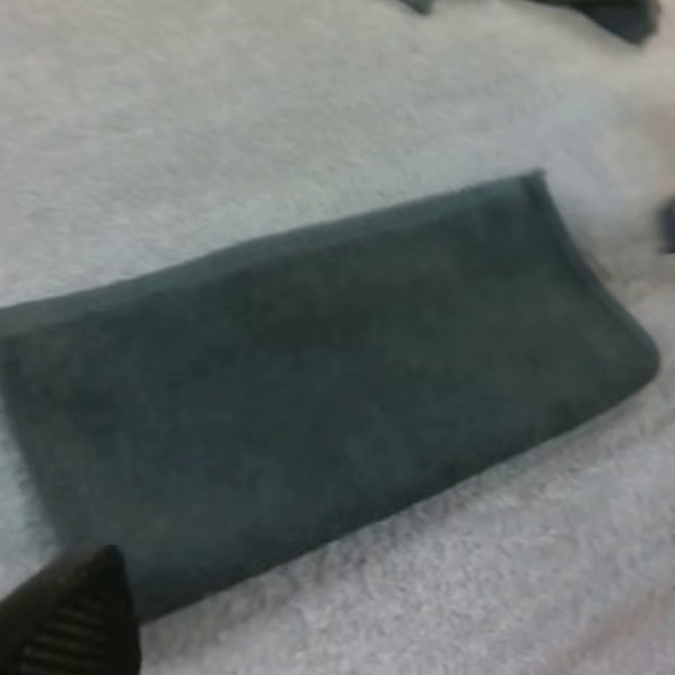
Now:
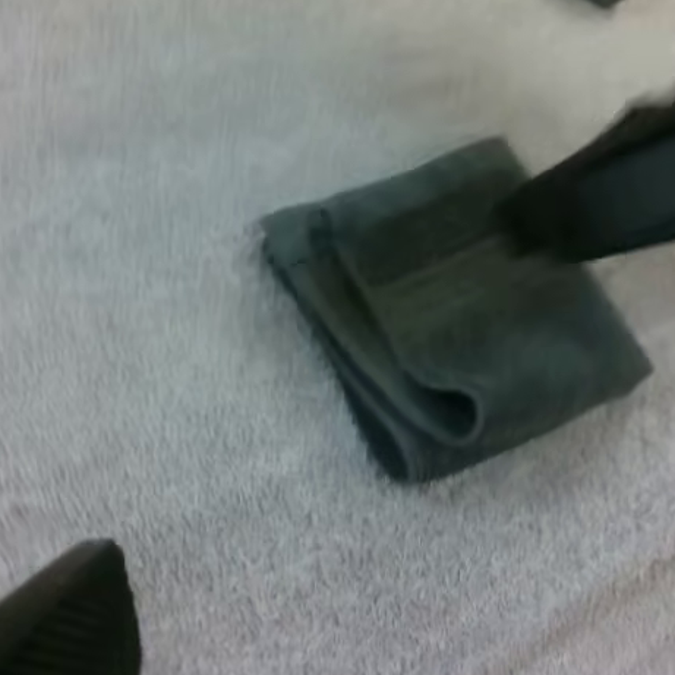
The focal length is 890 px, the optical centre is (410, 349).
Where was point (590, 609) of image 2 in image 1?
[628, 617]
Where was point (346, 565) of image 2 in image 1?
[391, 575]
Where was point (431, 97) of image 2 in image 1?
[464, 134]
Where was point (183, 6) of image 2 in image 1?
[233, 63]
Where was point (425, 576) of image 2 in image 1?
[467, 584]
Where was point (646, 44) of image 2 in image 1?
[673, 73]
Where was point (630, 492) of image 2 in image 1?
[666, 504]
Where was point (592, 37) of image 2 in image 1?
[619, 69]
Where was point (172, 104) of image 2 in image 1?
[224, 153]
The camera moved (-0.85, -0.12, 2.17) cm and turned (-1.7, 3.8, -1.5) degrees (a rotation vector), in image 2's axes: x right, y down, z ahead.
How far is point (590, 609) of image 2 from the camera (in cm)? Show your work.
Same point in image 1: (628, 617)
Lens distortion: small
With the camera's turn undone = (628, 617) rotated by (1.7, -3.8, 1.5) degrees = (558, 590)
Parallax in x = 558 - 590 = -32 px
Pixels from centre = 558 - 410 = 148 px
Depth = (focal length * move right - pixels from centre * move ahead) / parallax = (890 * (-0.85) - 148 * 2.17) / (-32) = (-756.5 - 321.16) / (-32) = -1077.66 / (-32) = 33.7 cm
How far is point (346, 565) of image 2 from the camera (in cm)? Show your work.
Same point in image 1: (391, 575)
Lens distortion: small
With the camera's turn undone = (391, 575) rotated by (1.7, -3.8, 1.5) degrees = (327, 547)
Parallax in x = 327 - 346 = -19 px
Pixels from centre = 327 - 410 = -83 px
Depth = (focal length * move right - pixels from centre * move ahead) / parallax = (890 * (-0.85) - (-83) * 2.17) / (-19) = (-756.5 - (-180.11)) / (-19) = -576.39 / (-19) = 30.3 cm
